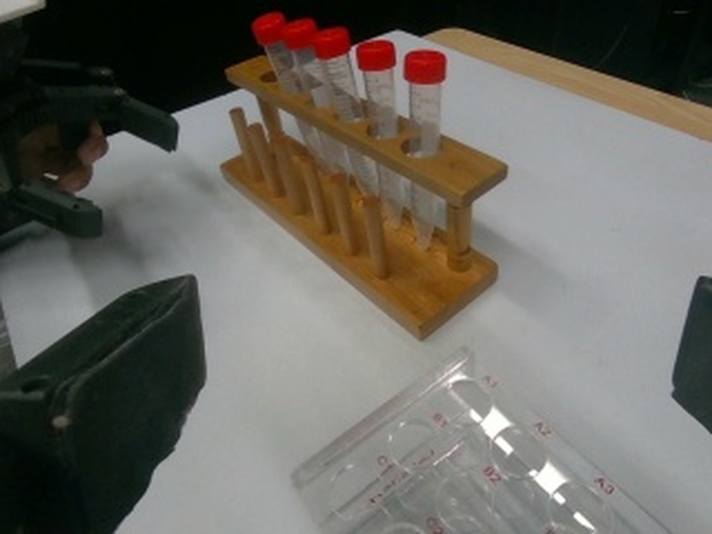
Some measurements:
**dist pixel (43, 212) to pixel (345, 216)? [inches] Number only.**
6.3

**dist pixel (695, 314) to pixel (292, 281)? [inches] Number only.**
10.4

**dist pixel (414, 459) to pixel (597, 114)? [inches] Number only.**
15.4

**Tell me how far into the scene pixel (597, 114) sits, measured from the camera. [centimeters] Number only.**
42.5

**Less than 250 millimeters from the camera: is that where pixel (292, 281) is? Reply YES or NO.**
NO

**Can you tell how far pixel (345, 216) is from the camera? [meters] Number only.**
0.288

